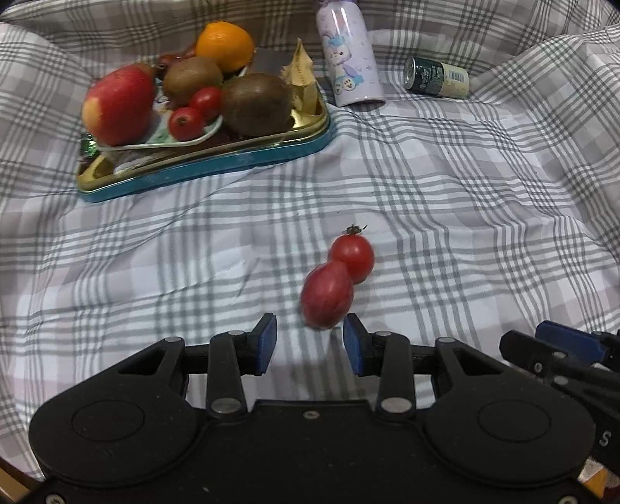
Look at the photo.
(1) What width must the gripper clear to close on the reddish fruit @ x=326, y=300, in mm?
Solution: 35
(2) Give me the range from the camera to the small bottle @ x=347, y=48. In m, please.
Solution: 0.292
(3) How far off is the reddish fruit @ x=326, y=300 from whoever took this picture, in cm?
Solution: 18.2
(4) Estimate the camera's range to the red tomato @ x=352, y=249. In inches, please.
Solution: 7.9
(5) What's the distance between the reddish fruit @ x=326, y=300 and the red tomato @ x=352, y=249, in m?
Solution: 0.042
